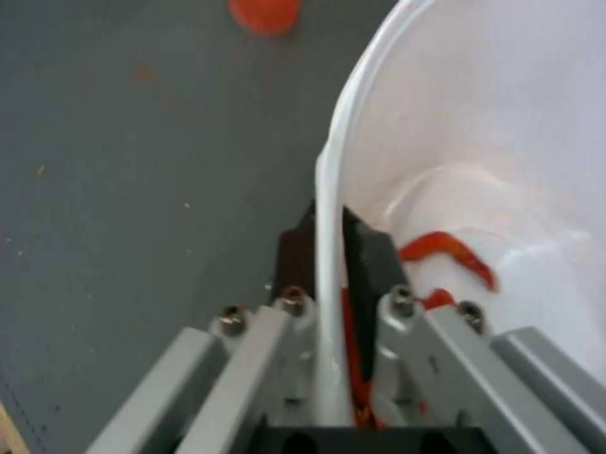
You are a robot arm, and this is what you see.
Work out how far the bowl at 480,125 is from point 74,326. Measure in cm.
22.8
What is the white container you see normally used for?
Holding food or other items.
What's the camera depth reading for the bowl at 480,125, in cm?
17.8
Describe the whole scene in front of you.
A white, round-rimmed container stands on a dark grey surface, with a few red pieces that look like chili peppers inside it. My metal gripper fingers are at the container's rim, one on each side of its wall. Another orange-red object sits at the top edge of the view, and small crumbs are scattered on the surface.
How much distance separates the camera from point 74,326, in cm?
14.4
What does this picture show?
It shows a gripper straddling the rim of a white container that holds some red, pepper-like pieces, on a dark grey surface.
